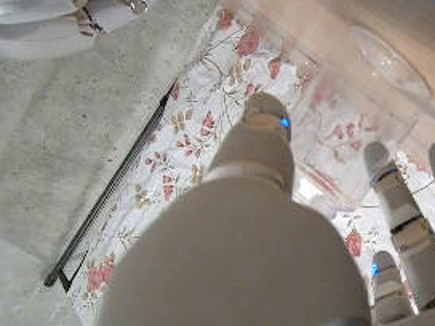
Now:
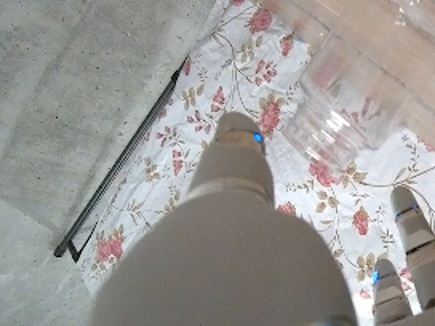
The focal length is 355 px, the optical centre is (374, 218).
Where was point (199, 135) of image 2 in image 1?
[189, 159]
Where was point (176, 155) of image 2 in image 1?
[166, 181]
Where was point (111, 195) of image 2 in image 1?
[101, 223]
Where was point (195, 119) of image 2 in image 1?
[185, 143]
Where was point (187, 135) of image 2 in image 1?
[177, 159]
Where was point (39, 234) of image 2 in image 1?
[28, 264]
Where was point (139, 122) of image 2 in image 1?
[129, 148]
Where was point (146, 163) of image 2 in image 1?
[136, 189]
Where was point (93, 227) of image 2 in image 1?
[83, 256]
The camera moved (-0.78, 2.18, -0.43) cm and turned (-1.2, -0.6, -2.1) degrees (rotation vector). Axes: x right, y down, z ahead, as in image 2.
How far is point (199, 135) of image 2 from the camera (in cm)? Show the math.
In image 1: (189, 159)
Lens distortion: small, but non-square pixels can throw off triangulation
Depth ≈ 83.5 cm
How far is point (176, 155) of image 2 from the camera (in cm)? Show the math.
In image 1: (166, 181)
Lens distortion: small, but non-square pixels can throw off triangulation
Depth ≈ 85.9 cm
